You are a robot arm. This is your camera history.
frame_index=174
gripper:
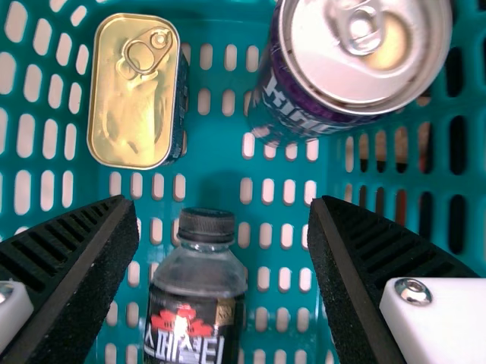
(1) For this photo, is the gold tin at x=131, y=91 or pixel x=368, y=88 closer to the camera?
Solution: Pixel x=368, y=88.
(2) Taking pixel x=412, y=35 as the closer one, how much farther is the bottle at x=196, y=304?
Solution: 8.7cm.
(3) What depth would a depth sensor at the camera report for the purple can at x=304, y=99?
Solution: 10.1cm.
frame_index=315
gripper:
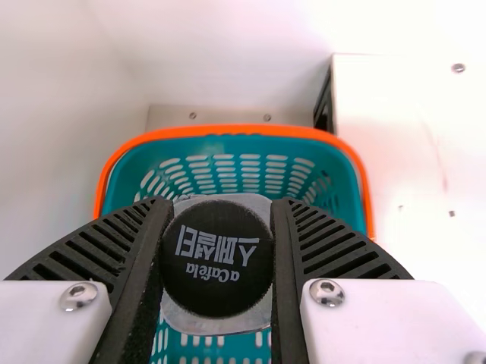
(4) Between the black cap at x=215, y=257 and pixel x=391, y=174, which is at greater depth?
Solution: Pixel x=391, y=174.
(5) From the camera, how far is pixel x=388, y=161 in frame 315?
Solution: 36.4cm.
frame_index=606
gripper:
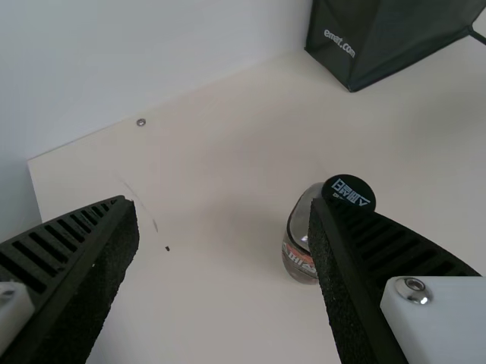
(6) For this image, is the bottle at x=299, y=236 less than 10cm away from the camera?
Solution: No.
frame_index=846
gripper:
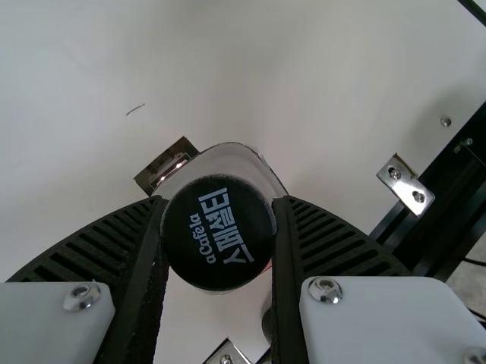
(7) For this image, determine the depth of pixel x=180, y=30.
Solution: 34.1cm.
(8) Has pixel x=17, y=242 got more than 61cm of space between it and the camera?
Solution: No.
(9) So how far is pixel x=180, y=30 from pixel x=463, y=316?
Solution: 36.3cm.
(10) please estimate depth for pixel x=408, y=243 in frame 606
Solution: 8.6cm.
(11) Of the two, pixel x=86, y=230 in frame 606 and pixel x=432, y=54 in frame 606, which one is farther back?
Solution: Pixel x=432, y=54 in frame 606.
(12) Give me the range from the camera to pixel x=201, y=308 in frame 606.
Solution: 32.7cm.
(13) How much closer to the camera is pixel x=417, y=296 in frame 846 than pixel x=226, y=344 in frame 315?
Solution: 36.9cm.
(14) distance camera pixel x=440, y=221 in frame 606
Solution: 36.9cm.
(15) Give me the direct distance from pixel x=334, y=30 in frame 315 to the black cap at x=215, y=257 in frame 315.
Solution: 37.7cm.
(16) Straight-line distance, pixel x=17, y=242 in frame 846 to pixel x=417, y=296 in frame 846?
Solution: 34.7cm.
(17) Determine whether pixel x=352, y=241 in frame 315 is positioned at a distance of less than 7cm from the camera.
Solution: No.
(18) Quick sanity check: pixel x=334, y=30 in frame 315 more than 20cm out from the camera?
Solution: Yes.
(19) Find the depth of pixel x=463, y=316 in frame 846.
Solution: 6.1cm.
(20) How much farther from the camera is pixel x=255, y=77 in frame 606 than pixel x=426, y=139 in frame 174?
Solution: 35.4cm.
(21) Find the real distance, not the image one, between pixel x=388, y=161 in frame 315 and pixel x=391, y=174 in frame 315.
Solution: 1.6cm.
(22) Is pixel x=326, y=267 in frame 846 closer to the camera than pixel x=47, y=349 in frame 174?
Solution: No.
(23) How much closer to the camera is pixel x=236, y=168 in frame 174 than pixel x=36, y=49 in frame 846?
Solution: 6.9cm.
